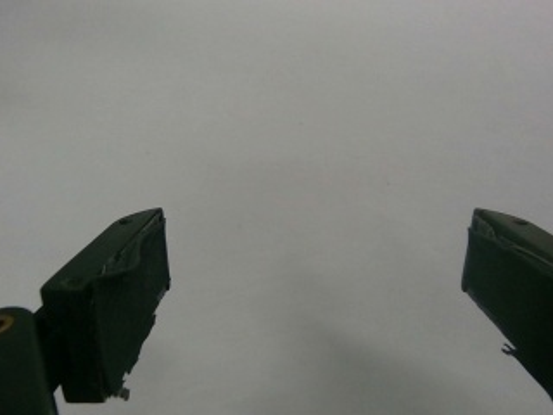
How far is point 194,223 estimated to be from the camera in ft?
0.533

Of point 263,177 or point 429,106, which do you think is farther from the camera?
point 429,106

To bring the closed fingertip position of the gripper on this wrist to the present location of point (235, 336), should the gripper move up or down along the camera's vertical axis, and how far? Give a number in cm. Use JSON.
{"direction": "down", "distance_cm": 4.0}

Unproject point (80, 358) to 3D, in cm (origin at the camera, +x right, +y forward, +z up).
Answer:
(-3.4, 6.5, -2.6)

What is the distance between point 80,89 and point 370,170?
164mm

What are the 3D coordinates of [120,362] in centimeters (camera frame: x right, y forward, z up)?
(-3.0, 7.2, -3.0)

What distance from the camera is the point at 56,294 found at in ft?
0.206

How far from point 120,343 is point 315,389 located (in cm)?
7.8

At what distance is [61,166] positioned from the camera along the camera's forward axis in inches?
6.95

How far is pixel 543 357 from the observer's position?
0.070 metres

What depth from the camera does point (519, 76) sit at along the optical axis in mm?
239

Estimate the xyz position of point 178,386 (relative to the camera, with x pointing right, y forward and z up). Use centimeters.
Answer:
(-3.3, 12.6, -6.0)

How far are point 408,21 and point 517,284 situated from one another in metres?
0.251

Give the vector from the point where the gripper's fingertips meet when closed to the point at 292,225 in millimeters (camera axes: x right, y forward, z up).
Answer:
(-4, 52, -1)

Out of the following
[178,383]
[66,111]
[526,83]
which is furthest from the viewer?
[526,83]

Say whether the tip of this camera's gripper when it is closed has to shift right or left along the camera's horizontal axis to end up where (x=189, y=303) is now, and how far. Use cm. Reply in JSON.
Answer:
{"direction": "left", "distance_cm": 4.4}

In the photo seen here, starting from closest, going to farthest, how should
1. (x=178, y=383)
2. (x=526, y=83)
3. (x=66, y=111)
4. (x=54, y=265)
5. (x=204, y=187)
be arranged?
(x=178, y=383), (x=54, y=265), (x=204, y=187), (x=66, y=111), (x=526, y=83)

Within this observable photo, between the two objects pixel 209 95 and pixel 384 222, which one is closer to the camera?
pixel 384 222

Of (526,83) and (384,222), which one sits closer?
(384,222)

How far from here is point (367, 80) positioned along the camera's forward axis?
22.7 cm

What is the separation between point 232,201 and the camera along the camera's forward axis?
0.558 ft

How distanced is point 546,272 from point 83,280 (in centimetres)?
8.3

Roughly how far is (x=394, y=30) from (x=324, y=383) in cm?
23.9

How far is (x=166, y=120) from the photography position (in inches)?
7.79

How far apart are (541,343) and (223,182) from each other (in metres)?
0.135

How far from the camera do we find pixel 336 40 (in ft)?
0.818

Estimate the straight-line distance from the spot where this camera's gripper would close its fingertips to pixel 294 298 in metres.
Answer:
0.044
